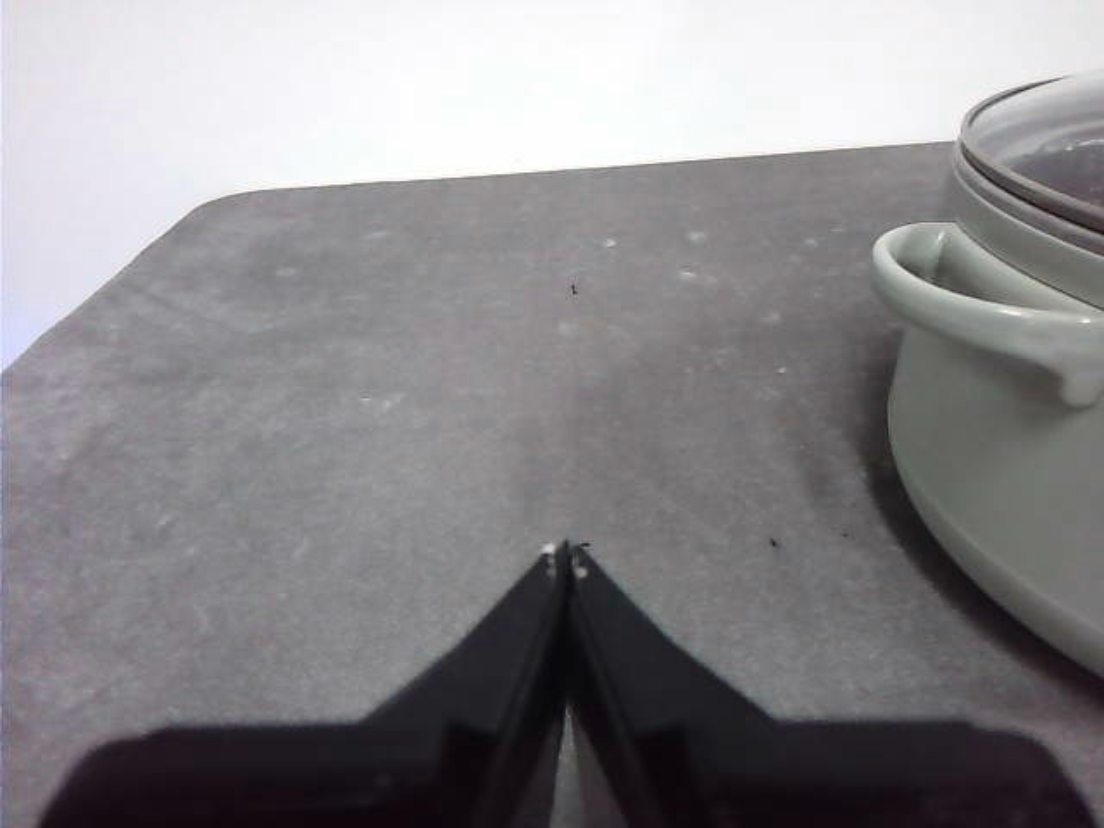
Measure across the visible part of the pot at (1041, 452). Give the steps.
Actual size ≈ 17.6 cm
Edge pixels: (988, 100), (988, 590)
Apparent size = 590 - 100 = 490 px
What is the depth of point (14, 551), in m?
0.330
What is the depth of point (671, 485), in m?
0.335
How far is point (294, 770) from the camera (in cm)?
5.3
